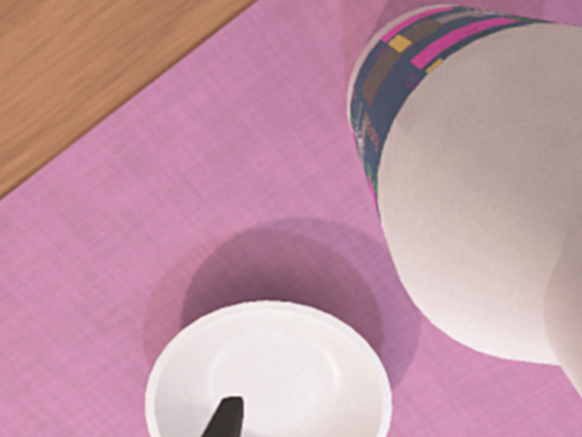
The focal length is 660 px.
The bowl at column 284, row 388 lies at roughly 24.7 centimetres from the camera.
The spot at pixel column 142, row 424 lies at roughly 25.8 centimetres from the camera.
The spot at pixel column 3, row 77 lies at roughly 21.6 centimetres from the camera.
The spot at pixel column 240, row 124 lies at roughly 21.7 centimetres from the camera.
